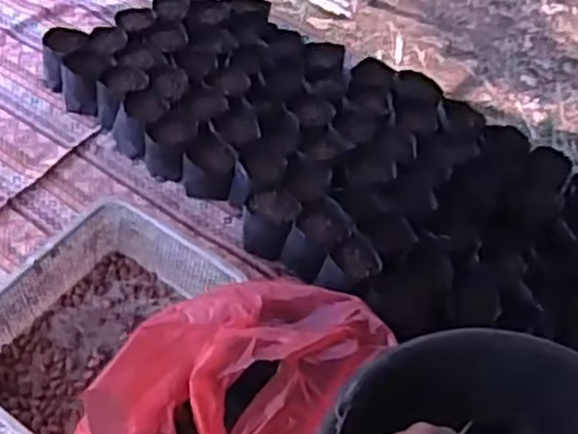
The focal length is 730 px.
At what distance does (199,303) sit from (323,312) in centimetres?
13.4

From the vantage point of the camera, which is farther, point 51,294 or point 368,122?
point 368,122

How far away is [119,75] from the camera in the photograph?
3.267 feet

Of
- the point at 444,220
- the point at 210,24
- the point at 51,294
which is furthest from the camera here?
the point at 210,24

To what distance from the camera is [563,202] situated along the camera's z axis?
3.252ft

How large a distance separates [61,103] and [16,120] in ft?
0.231

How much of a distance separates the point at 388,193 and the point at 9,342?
492mm

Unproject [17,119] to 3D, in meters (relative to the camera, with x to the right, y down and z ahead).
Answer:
(-0.391, -0.141, 1.010)

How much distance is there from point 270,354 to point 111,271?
0.997 ft

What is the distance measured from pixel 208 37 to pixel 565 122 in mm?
2031

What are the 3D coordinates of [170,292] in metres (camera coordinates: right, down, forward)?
(-0.144, 0.091, 0.864)

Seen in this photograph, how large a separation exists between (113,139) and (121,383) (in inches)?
17.56

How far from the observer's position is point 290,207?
0.895 m

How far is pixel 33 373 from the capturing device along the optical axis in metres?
0.763

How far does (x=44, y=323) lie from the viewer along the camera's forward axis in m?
0.806

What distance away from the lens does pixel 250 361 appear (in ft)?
2.124

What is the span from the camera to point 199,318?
69.7 cm

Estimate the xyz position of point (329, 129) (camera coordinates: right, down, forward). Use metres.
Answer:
(0.048, -0.114, 0.999)

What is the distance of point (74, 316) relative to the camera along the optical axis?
822 millimetres

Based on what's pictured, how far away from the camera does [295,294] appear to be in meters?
0.755

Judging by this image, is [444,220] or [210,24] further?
[210,24]

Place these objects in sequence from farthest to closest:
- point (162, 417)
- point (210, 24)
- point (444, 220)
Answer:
point (210, 24), point (444, 220), point (162, 417)
